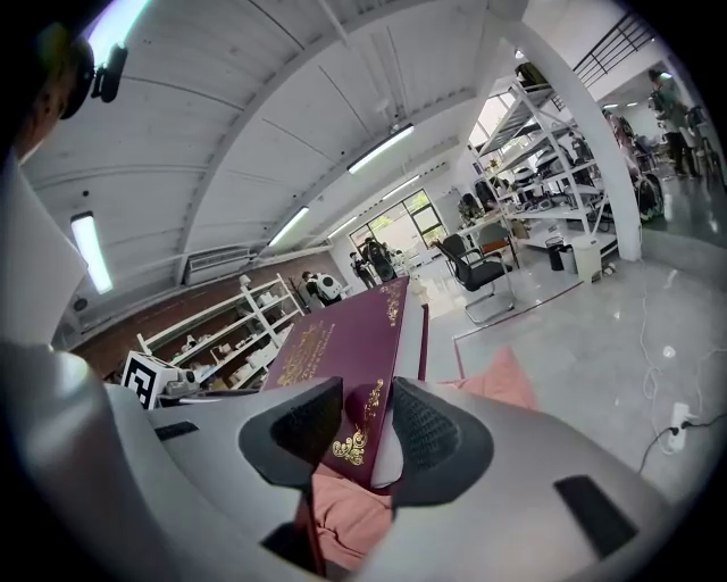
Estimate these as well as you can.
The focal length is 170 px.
pixel (268,240) depth value (feet)	11.3
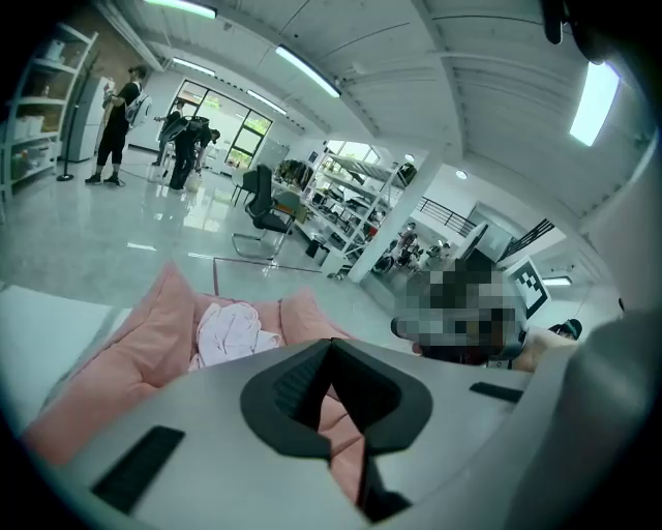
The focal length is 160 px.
pixel (353,283) depth value (feet)	9.1
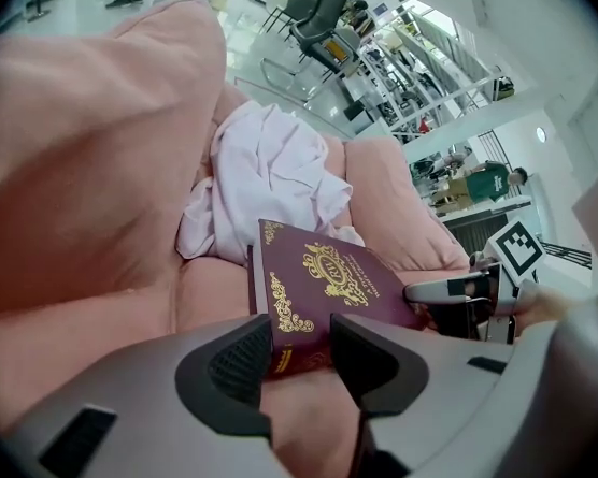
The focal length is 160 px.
pixel (280,127) depth value (feet)	0.8
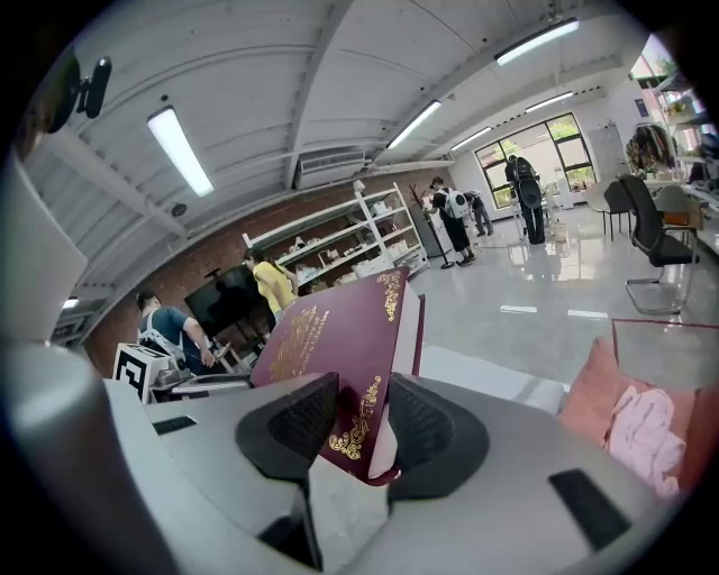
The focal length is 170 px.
pixel (329,226) depth value (feet)	10.6
